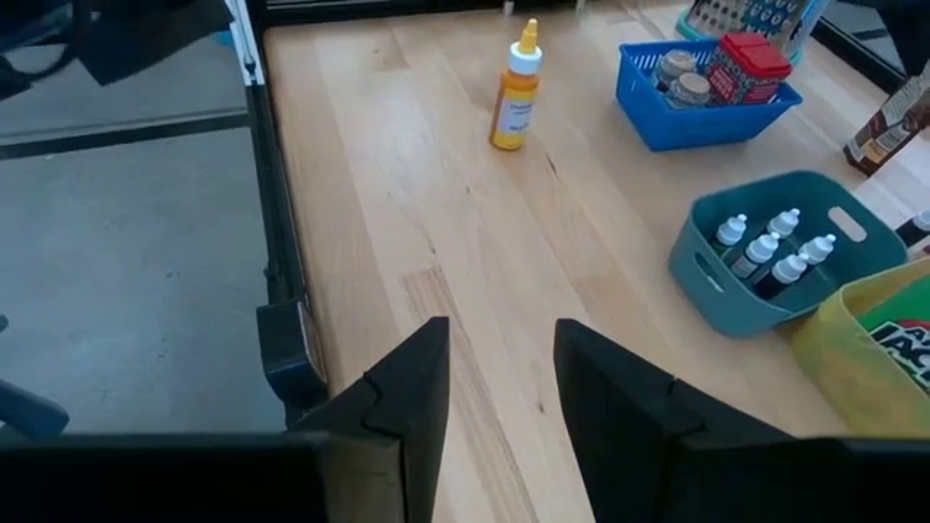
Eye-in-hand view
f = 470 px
Taking error as where the robot ended minus where it should be, in image x increasing rightward: if it should be at the orange bottle near [518, 79] but ended at the small white bottle near [763, 246], is the error positive or negative? Format: JSON
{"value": "positive"}
Should someone push the white cap near [731, 230] rightward, as the camera sees it, to bring it within the gripper's reach? Format: JSON
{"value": "no"}
If the small white bottle near [763, 246] were pushed to the left in the image, would it end up nearer the photo's centre? Format: JSON
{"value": "yes"}
Imagine looking back at the camera from the far side of the scene. Would the orange bottle near [518, 79] be on your left or right compared to the small white-capped bottle near [786, 273]? Format: JSON
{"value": "right"}
